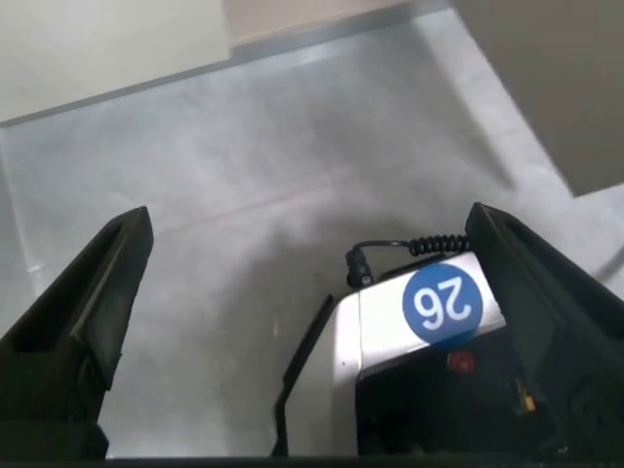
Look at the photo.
How far is the spot at 393,129 from where the picture was taken? Reply in plain English.
Answer:
Its depth is about 78.6 centimetres.
What's the camera's distance to the spot at 492,174? Reply in plain English.
Answer:
Roughly 79.2 centimetres.
Compute the depth of the spot at 154,38 in camera coordinates. Reply in plain English.
Answer:
About 55.4 centimetres from the camera.
How far back from the lens is the spot at 215,195? Reply in plain English.
Answer:
Its depth is about 71.9 centimetres.
Straight-line distance, the spot at 492,174 to the spot at 215,195? Reply in plain English.
Answer:
approx 49.9 centimetres
Which of the spot at 294,163 and the spot at 429,268 is the camera farther from? Reply in plain English.
Answer:
The spot at 294,163 is more distant.
Find out if the spot at 117,427 is farther than 100 centimetres from the camera
Answer:
No.
